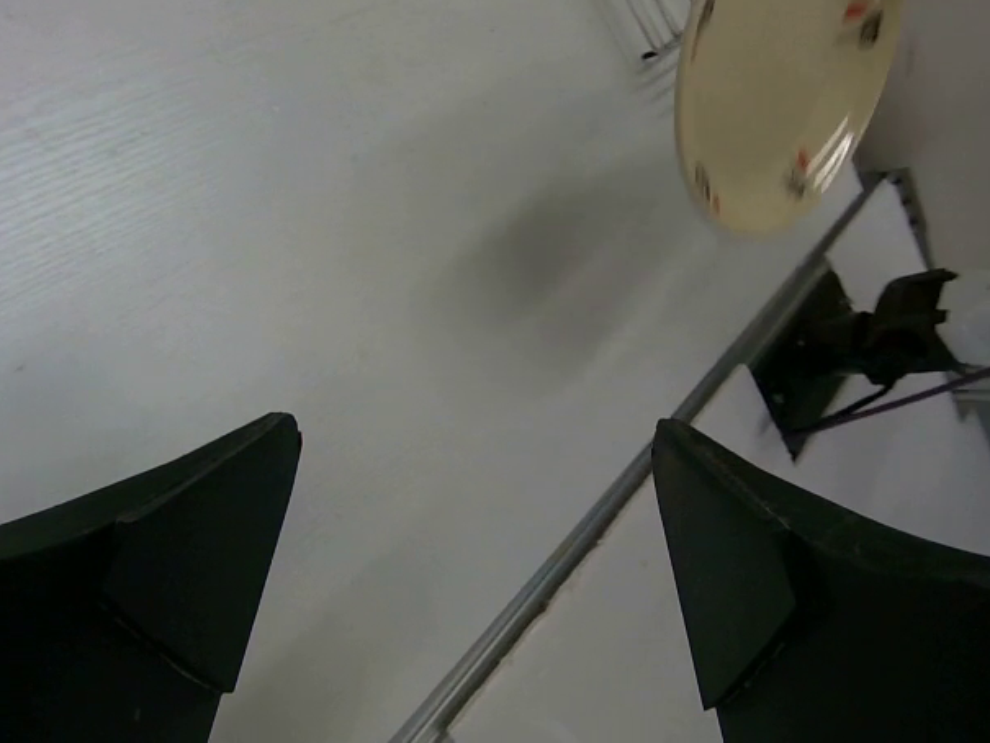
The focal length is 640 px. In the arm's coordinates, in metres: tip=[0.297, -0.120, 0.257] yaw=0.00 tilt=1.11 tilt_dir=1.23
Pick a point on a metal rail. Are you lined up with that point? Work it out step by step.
Metal rail: pixel (465, 689)
Where the gripper would land if lowered straight down: (242, 431)
Offset right in the picture ~ 0.149 m
Offset up in the picture ~ -0.170 m
Picture right, in the arm's axes = (cos(yaw), sin(yaw)) = (cos(0.00), sin(0.00)) = (1.000, 0.000)
Picture up, in the arm's axes = (-sin(yaw), cos(yaw)) = (0.000, 1.000)
Move = offset right * picture right + offset up * picture up = 0.149 * (1.000, 0.000) + (-0.170) * (0.000, 1.000) = (0.149, -0.170) m
Target = tip + move = (0.297, -0.120) + (0.149, -0.170) = (0.446, -0.290) m
Distance to move = sqrt(0.149**2 + (-0.170)**2) = 0.226 m
Lined up (within 0.02 m)? 0.226 >= 0.02, so no
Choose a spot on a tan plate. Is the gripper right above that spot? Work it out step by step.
Tan plate: pixel (789, 43)
Where the gripper would land if lowered straight down: (242, 431)
Offset right in the picture ~ 0.185 m
Offset up in the picture ~ 0.176 m
Picture right, in the arm's axes = (cos(yaw), sin(yaw)) = (cos(0.00), sin(0.00)) = (1.000, 0.000)
Picture up, in the arm's axes = (-sin(yaw), cos(yaw)) = (0.000, 1.000)
Move = offset right * picture right + offset up * picture up = 0.185 * (1.000, 0.000) + 0.176 * (0.000, 1.000) = (0.185, 0.176) m
Target = tip + move = (0.297, -0.120) + (0.185, 0.176) = (0.482, 0.056) m
Distance to move = sqrt(0.185**2 + 0.176**2) = 0.255 m
Lined up (within 0.02 m)? 0.255 >= 0.02, so no
